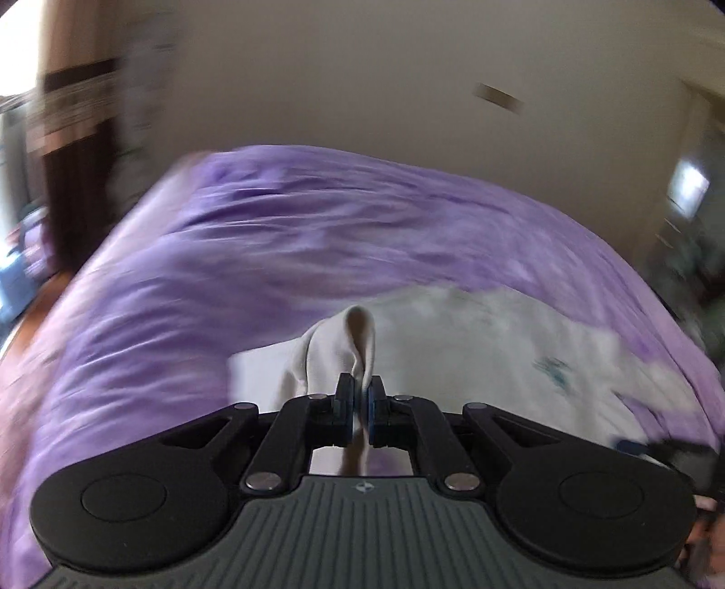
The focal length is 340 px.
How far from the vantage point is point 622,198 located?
6.332 feet

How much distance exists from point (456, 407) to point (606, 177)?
2378mm

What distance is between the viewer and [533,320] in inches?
24.57

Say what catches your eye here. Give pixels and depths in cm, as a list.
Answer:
- white shirt [349,348]: 15.6 cm
- purple bedspread [225,254]: 49.2 cm

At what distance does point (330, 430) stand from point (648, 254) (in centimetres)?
324.1

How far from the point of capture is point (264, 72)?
53.85 inches

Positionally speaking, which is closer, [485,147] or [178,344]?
[178,344]

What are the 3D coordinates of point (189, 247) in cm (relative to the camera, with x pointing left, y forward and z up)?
(28.5, 47.7, 8.8)

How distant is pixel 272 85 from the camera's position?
142.2 centimetres

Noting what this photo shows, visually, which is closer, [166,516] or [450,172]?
[166,516]

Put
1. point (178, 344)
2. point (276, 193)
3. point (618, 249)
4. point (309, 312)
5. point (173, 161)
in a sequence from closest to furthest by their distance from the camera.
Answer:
point (178, 344) → point (309, 312) → point (276, 193) → point (173, 161) → point (618, 249)

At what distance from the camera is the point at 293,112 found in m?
1.532

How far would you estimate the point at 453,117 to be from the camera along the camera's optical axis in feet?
5.354

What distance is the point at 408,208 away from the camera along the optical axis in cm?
87.7

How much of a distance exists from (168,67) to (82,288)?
1511 mm

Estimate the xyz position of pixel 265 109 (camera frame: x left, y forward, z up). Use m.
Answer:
(0.540, 1.499, 1.020)

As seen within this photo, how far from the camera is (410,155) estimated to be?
175.2 cm

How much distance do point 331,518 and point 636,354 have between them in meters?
0.907
